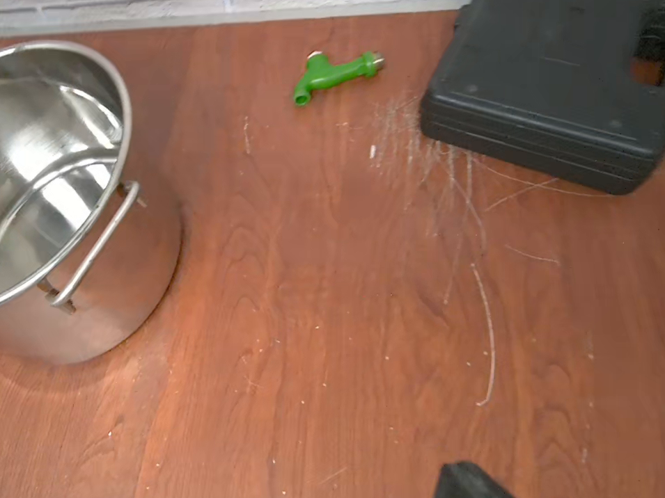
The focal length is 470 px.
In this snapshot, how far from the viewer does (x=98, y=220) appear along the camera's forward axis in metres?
0.317

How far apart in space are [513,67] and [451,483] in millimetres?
453

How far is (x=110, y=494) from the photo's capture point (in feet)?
1.258

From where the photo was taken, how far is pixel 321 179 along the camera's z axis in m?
0.517

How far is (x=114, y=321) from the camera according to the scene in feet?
1.309

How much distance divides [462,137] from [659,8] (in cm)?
20.0

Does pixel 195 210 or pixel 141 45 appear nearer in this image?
pixel 195 210

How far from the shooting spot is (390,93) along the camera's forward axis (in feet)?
1.850

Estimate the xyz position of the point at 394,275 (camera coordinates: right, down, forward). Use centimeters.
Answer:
(5.1, 2.2, 46.9)

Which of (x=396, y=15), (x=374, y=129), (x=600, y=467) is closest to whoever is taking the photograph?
(x=600, y=467)

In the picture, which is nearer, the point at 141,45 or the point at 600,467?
the point at 600,467

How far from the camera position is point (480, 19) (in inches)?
20.27

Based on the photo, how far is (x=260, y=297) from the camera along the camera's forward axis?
460 mm

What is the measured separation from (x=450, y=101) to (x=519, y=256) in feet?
0.480

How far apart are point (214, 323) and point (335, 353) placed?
0.386 feet

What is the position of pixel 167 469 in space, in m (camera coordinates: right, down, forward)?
(-0.145, 0.179, 0.394)

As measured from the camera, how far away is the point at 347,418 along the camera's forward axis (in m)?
0.415

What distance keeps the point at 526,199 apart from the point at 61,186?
0.503 m

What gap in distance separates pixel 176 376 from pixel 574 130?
0.404 metres

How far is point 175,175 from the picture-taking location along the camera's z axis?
523 mm

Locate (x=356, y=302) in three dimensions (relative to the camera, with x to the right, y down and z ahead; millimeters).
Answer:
(16, 46, 458)

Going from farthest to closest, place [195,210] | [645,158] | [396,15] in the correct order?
[396,15], [195,210], [645,158]

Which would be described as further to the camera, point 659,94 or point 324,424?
point 659,94
